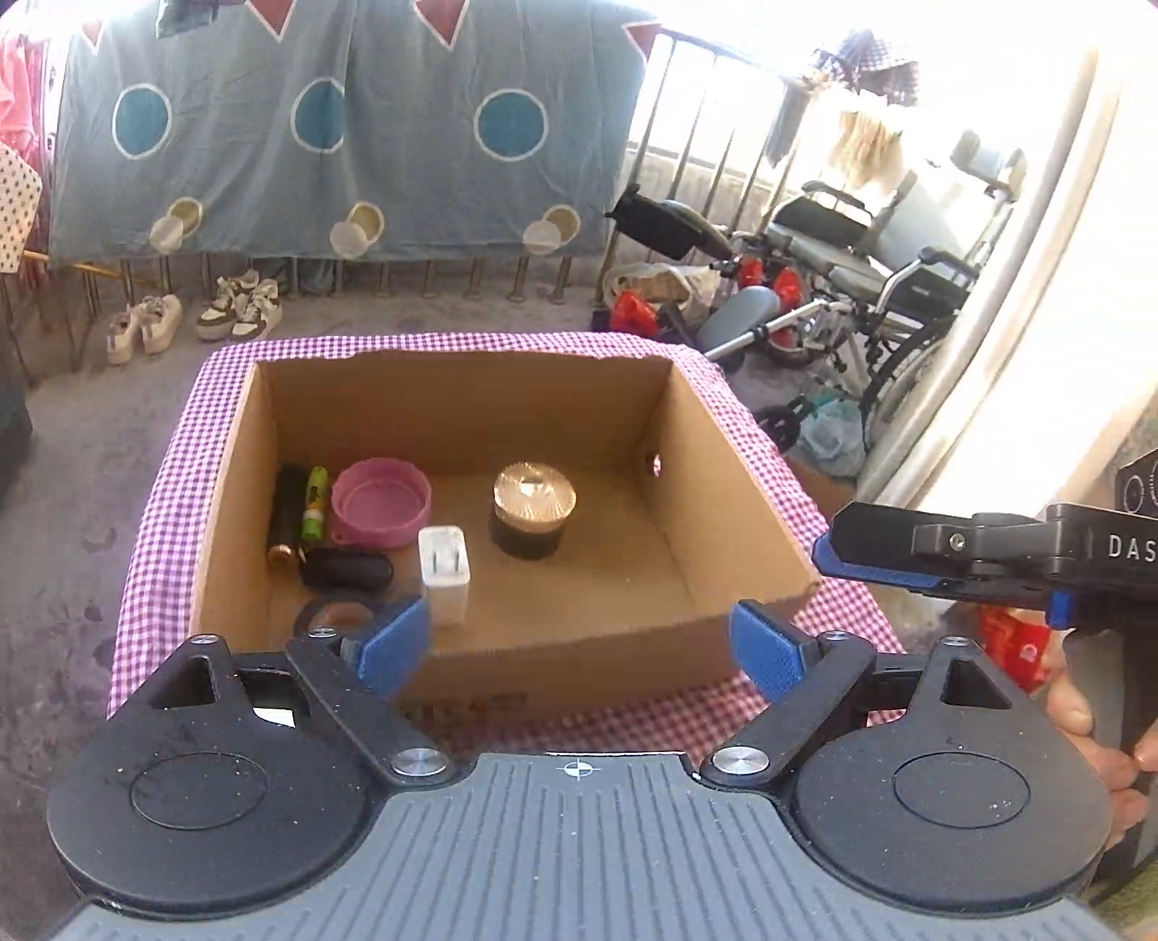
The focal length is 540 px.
the shiny ribbed lid located at column 533, row 511 distance from viewpoint: 354 mm
the white charger_width: 28 mm
the pink lid located at column 381, row 500 or the wheelchair in front: the pink lid
farther one between the green tube and the white charger: the green tube
depth at the purple checked cloth: 312 mm
